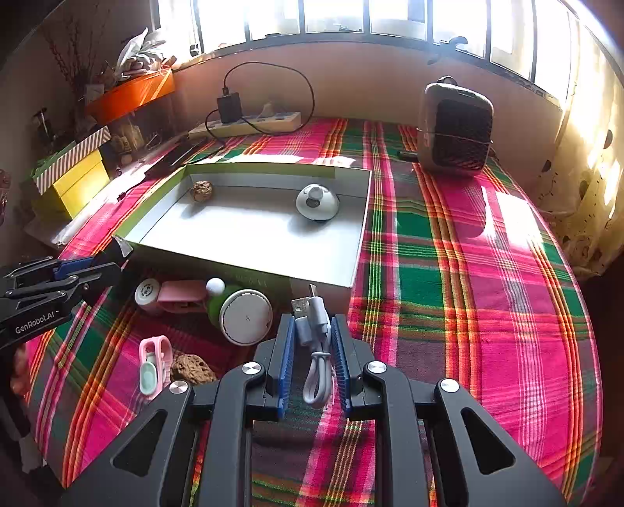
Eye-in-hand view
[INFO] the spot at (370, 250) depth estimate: 20.4 centimetres
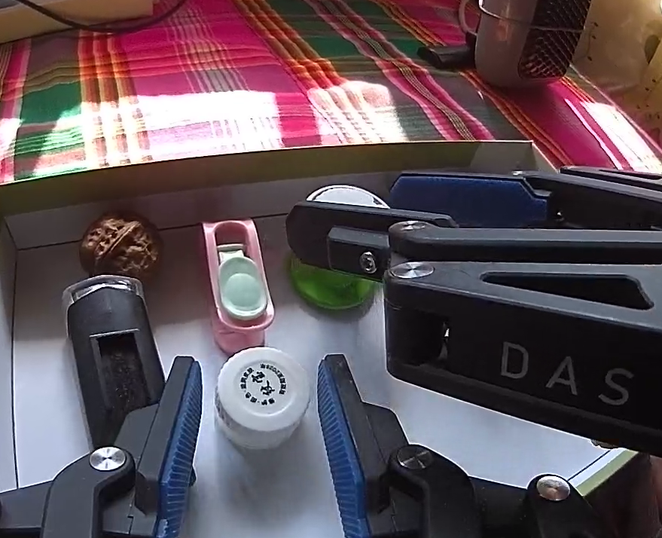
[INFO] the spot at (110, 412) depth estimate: 10.8 centimetres
